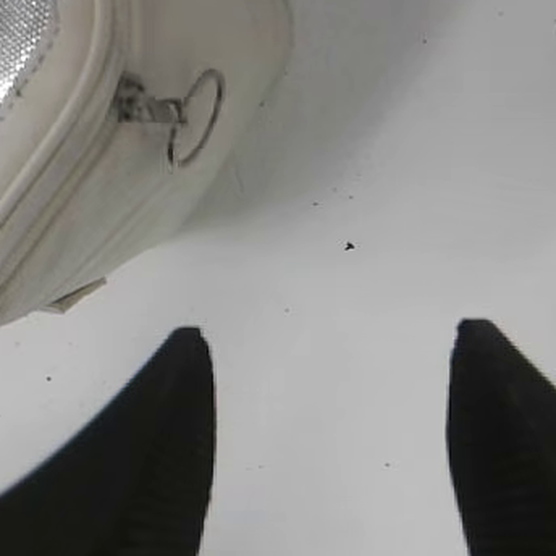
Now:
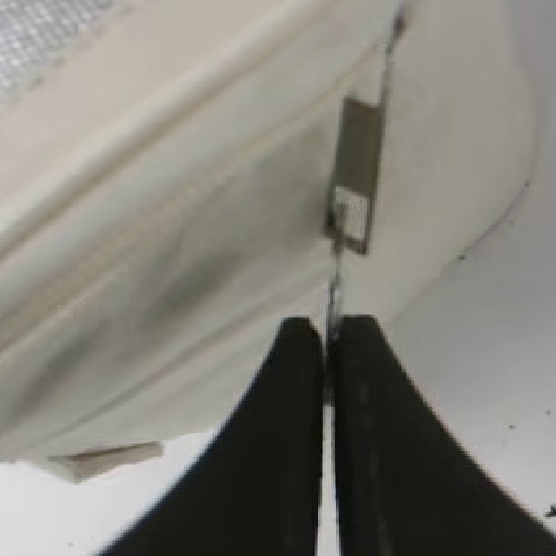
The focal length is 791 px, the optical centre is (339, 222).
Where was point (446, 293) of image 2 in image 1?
[259, 131]
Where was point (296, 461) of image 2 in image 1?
on the gripper
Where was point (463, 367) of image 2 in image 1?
[280, 175]
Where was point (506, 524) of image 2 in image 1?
on the gripper
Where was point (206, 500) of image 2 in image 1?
on the gripper
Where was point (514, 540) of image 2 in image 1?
on the gripper
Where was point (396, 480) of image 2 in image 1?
on the gripper
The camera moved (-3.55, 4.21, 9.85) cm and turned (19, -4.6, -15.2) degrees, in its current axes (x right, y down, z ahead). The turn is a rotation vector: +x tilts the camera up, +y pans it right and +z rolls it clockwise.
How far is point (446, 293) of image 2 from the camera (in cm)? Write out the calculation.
In image 1: (259, 131)
Lens distortion: small
Corrected for the turn = (259, 131) rotated by (-19, 4.6, 15.2) degrees = (314, 384)
Parallax in x = 314 - 446 = -132 px
Pixels from centre = 314 - 339 = -25 px
Depth = (focal length × move right - pixels from centre × move ahead) / parallax = (791 × (-3.55) - (-25) × 9.85) / (-132) = (-2808.05 - (-246.25)) / (-132) = -2561.8 / (-132) = 19.4 cm
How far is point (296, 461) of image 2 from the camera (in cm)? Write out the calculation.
In image 1: it moves with the camera, so can't triangulate
Estimated depth ≈ 8.2 cm
